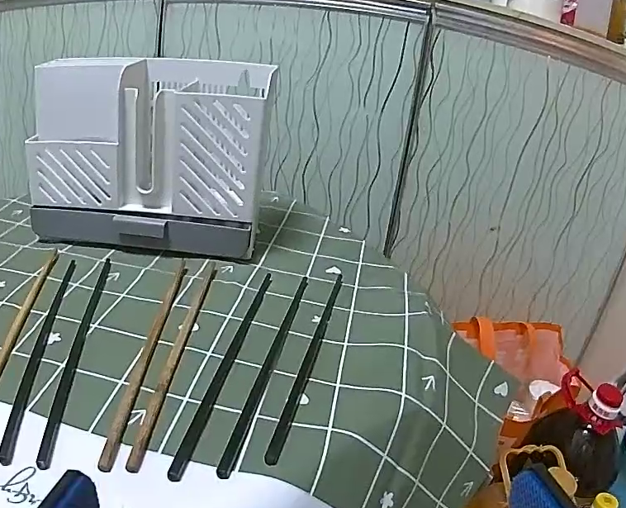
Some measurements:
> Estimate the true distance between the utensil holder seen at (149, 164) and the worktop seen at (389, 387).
29.8 cm
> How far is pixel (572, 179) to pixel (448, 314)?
34.0 cm
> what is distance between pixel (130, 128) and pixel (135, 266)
13.1 cm
